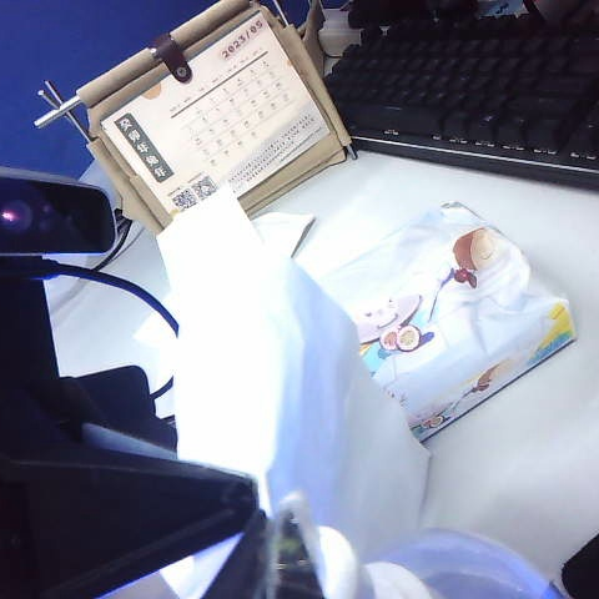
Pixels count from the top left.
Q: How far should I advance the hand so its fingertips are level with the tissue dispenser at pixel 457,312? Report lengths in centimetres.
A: Still 16.5 centimetres.
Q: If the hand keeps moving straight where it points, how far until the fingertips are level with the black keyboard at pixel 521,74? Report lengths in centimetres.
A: Something like 37.2 centimetres.
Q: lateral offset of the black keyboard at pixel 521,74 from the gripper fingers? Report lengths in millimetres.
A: Roughly 140 millimetres to the right for the black keyboard at pixel 521,74.
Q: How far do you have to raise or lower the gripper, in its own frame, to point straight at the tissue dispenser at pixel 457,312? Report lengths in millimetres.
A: The gripper's vertical error to the tissue dispenser at pixel 457,312, expressed in its own frame, is 65 millimetres down.
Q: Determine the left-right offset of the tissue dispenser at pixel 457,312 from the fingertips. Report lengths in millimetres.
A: For the tissue dispenser at pixel 457,312: 67 millimetres to the right.
